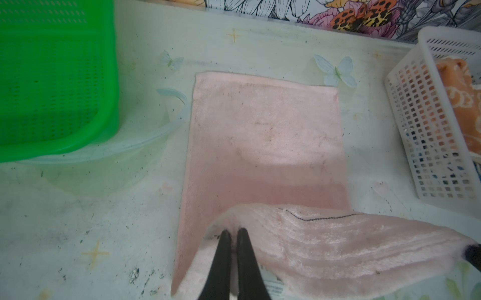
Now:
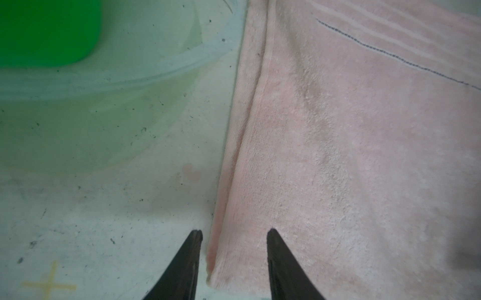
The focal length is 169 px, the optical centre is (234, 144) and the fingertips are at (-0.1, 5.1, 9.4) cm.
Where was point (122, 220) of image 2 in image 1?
[132, 215]
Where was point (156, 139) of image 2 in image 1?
[148, 172]
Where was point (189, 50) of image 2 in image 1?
[163, 126]
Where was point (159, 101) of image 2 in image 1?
[149, 153]
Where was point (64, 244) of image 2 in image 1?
[102, 231]
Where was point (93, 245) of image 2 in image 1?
[117, 230]
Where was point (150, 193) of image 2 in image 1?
[146, 200]
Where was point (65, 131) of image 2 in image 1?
[102, 173]
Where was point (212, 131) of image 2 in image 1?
[177, 165]
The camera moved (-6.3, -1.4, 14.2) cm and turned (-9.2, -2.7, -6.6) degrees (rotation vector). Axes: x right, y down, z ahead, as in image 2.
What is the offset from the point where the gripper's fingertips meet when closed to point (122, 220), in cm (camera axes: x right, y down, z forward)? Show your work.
In image 1: (132, 215)
Lens distortion: small
Corrected for the turn = (132, 215) rotated by (9.2, 2.7, 6.6) degrees = (142, 173)
Parallax in y = 173 − 220 = -47 px
Pixels from centre = 173 − 144 = 29 px
Depth = (focal length × move down − pixels from centre × move ahead) / parallax = (169 × (-1.4) − 29 × 14.2) / (-47) = (-236.6 − 411.8) / (-47) = -648.4 / (-47) = 13.8 cm
Right of the camera ≈ -9.1 cm
Down from the camera ≈ 5.8 cm
From the fingertips = (right, down, depth) − fingertips = (-9.1, 5.8, 13.8) − (-0.1, 5.1, 9.4) = (-9.0, 0.7, 4.4) cm
Is that point where the fingertips would close? no
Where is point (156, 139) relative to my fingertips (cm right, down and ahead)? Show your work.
In image 1: (148, 172)
Lens distortion: small
Corrected for the turn = (148, 172) rotated by (9.2, 2.7, 6.6) degrees = (157, 135)
Parallax in y = 135 − 139 = -4 px, too small to triangulate
Depth by eye ≈ 13.6 cm
Right of the camera = (x − centre x) × depth / focal length = (156 − 234) × 13.6 / 169 = -6.3 cm
Down from the camera = (y − centre y) × depth / focal length = (139 − 144) × 13.6 / 169 = -0.4 cm
From the fingertips = (right, down, depth) − fingertips = (-6.3, -0.4, 13.6) − (-0.1, 5.1, 9.4) = (-6.2, -5.5, 4.2) cm
Is that point where the fingertips would close? no
